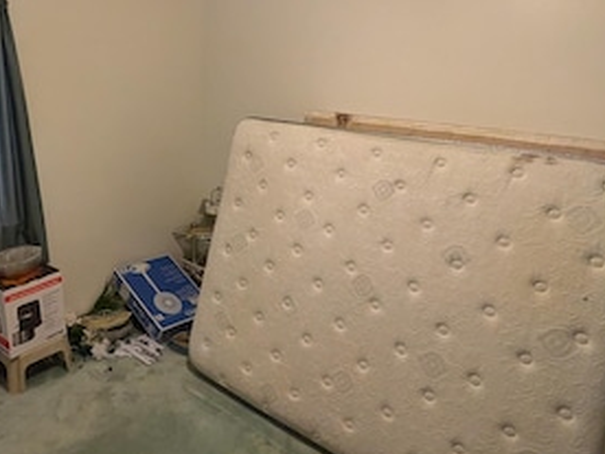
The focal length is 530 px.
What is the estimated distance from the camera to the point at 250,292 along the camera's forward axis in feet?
8.55

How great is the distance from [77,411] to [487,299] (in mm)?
1919

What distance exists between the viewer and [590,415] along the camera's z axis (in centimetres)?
189

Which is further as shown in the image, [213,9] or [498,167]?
[213,9]

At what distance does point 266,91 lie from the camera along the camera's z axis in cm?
321

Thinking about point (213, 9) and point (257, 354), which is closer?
point (257, 354)

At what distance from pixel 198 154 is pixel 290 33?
1.12 metres

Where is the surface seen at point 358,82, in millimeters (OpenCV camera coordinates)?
(266, -782, 2825)

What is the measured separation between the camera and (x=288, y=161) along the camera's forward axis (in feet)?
8.14

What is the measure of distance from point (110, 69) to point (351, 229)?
1.75m

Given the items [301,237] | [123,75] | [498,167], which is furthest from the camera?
[123,75]

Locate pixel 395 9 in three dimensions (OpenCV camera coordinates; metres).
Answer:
(0.43, -1.08, 2.62)

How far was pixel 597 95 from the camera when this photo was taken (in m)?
2.25

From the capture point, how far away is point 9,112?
2.45 metres

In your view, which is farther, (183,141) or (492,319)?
(183,141)

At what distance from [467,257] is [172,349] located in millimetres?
1810

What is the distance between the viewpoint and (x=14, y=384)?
2.59 metres

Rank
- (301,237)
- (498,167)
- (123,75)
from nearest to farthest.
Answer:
(498,167) < (301,237) < (123,75)

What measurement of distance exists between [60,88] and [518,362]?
8.18 feet

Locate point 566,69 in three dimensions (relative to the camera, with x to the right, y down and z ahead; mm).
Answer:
(1025, -654, 2281)

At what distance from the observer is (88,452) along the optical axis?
2317 mm

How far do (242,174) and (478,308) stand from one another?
3.99 ft

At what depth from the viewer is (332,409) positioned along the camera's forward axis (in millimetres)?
2368
